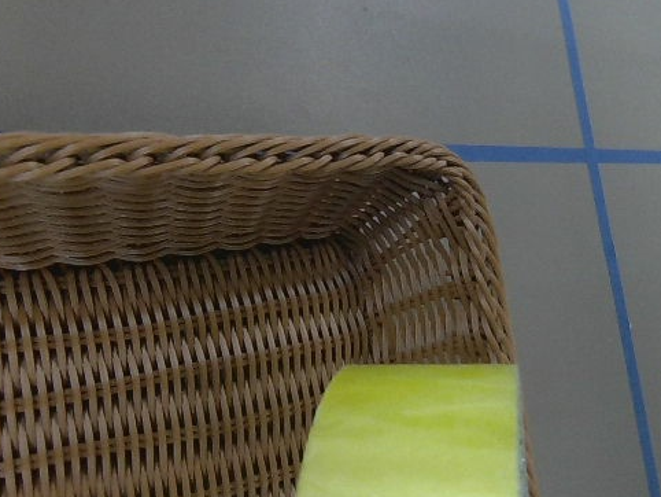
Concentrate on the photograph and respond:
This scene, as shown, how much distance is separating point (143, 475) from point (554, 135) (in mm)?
311

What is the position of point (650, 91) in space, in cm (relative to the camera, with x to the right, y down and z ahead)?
(23.5, -11.6, 45.8)

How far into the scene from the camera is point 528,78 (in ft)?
1.320

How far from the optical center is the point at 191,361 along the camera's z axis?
0.258 m

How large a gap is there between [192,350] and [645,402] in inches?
11.69

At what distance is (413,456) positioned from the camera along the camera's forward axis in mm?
141

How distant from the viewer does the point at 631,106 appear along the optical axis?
44.5 cm

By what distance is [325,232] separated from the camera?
29.3cm

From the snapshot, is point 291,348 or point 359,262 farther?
point 359,262

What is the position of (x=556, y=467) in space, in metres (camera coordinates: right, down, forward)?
(0.128, 0.124, 0.358)

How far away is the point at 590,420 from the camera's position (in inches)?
14.80

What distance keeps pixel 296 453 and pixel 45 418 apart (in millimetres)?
99

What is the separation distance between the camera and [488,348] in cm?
26.4

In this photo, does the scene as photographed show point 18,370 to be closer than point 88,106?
Yes

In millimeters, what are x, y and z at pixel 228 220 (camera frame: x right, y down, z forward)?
(-41, -11, 256)

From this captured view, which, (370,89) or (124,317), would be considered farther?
(370,89)

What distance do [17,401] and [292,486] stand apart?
0.111 m

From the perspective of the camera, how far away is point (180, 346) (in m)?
0.258

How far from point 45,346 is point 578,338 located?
29.4 cm

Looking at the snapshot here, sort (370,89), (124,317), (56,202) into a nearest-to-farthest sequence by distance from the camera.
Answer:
1. (56,202)
2. (124,317)
3. (370,89)

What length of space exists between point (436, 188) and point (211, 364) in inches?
4.71

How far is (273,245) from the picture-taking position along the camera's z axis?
0.284 meters

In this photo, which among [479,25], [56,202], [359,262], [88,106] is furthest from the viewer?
[479,25]
